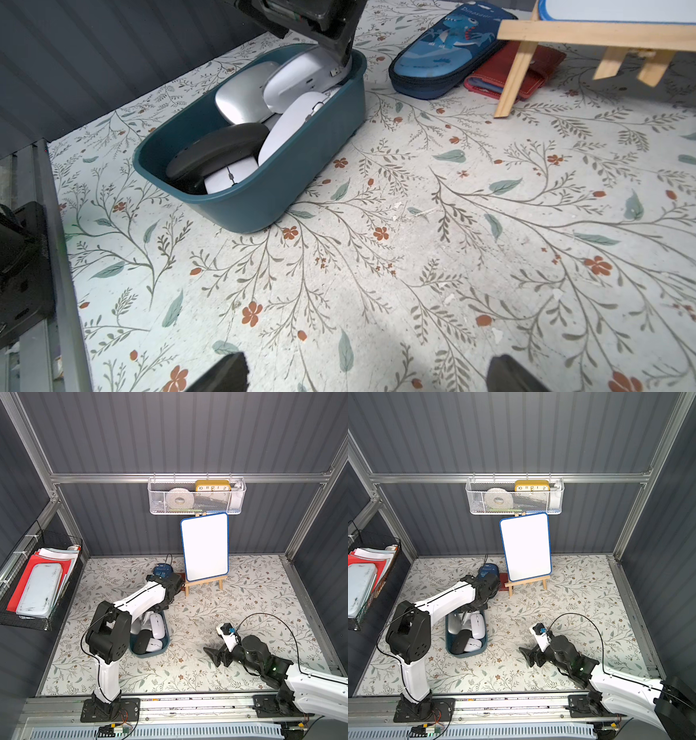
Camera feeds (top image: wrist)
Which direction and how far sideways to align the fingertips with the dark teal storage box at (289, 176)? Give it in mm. left 76 mm
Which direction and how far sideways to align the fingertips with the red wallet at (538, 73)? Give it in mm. right 200 mm
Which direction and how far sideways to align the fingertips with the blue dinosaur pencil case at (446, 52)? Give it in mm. right 96 mm
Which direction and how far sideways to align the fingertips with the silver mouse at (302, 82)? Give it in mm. left 74 mm
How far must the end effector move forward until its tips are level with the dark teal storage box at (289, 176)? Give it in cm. about 17.4 cm
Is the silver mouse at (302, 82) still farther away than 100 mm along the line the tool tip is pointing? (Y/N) Y
